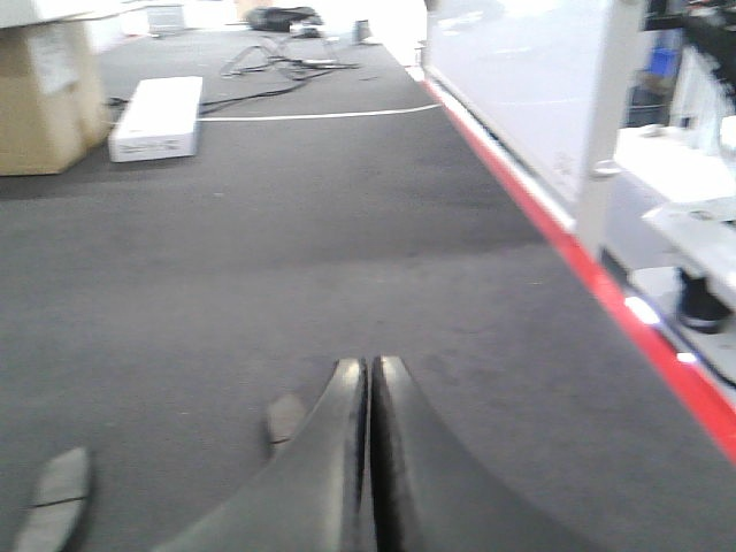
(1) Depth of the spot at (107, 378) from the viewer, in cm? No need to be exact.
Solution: 51 centimeters
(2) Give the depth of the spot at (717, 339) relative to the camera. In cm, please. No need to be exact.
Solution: 127 centimeters
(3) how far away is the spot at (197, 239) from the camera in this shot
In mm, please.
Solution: 763 millimeters
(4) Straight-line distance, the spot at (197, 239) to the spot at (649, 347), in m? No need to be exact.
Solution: 0.55 meters
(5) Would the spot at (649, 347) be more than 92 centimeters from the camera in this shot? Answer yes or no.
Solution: no
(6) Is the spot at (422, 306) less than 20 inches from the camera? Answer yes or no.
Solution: no
